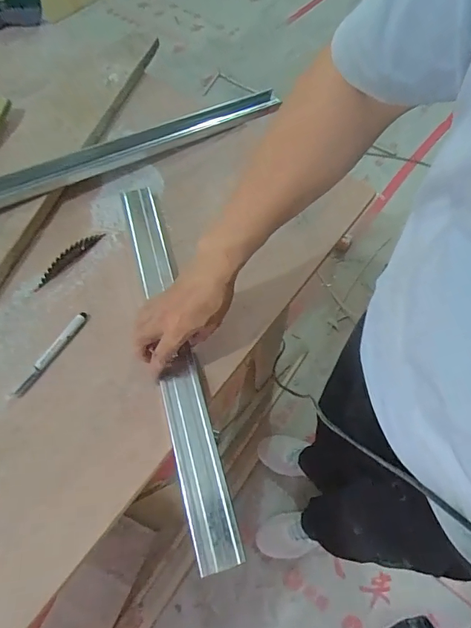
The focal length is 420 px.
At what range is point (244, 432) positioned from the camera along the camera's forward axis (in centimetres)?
122.8

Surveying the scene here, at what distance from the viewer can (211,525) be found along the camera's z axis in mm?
446

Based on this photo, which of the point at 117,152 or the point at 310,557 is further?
the point at 310,557

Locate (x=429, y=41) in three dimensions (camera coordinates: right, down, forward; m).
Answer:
(0.126, -0.178, 0.273)

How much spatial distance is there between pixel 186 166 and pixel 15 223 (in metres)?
0.277

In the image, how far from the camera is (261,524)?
1.126 m

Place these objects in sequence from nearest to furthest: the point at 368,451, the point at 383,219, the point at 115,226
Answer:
the point at 368,451 < the point at 115,226 < the point at 383,219

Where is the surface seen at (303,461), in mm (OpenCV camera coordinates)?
(183, 398, 1130)

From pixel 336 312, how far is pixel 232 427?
1.733 ft

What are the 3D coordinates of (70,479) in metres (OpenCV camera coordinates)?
(-0.186, 0.186, 0.471)

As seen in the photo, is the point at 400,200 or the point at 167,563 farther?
the point at 400,200

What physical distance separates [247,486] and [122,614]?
0.422 metres

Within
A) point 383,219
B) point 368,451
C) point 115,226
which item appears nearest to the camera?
point 368,451

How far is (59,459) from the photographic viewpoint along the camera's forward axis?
0.481 m

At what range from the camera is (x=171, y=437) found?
0.489 meters

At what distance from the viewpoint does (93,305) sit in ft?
1.895

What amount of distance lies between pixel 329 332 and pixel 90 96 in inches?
38.73

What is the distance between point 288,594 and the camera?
3.470ft

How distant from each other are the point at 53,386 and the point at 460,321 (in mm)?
456

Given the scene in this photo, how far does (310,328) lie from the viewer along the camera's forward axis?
4.568 ft

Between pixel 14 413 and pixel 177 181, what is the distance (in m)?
0.417

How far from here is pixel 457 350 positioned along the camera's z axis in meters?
0.277

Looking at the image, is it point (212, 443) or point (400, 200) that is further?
point (400, 200)
